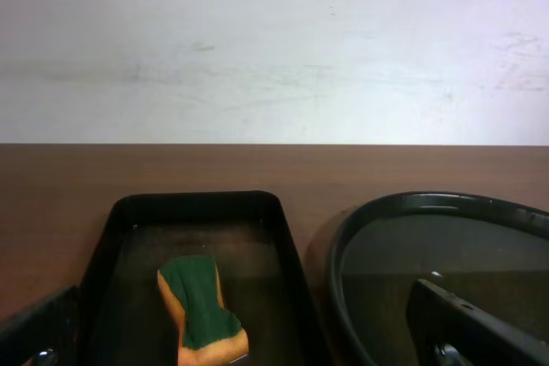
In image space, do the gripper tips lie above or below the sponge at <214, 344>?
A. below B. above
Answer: B
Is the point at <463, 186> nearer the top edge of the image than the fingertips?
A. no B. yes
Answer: B
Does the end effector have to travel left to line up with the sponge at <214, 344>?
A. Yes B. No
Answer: A
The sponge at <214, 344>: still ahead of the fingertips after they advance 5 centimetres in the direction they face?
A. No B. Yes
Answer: B
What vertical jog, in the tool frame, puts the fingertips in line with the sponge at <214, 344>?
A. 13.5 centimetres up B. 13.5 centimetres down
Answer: B
